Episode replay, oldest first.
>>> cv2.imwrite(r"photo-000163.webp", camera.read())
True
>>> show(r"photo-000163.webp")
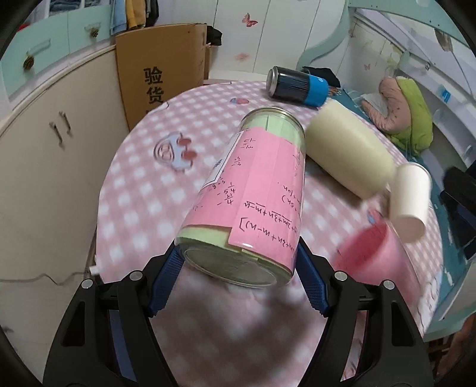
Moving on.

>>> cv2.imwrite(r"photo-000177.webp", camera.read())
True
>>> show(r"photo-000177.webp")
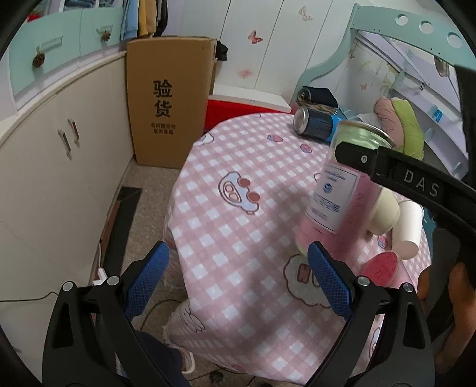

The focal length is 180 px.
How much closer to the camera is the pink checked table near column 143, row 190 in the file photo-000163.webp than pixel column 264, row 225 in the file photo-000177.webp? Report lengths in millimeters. 51 mm
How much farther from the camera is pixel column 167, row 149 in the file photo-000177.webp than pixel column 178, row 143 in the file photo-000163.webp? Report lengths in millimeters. 859 mm
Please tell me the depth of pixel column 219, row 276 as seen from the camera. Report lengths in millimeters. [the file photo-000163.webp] approximately 113 mm
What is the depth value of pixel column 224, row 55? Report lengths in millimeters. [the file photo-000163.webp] approximately 1229 mm
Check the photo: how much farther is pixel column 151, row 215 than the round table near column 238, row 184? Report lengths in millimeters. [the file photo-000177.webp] approximately 691 mm
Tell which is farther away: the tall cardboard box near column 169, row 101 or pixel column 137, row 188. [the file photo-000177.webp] pixel column 137, row 188
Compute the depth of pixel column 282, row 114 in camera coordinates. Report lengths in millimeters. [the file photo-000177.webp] approximately 433 mm
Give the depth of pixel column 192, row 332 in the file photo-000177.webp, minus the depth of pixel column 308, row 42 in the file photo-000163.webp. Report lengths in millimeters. -929 mm
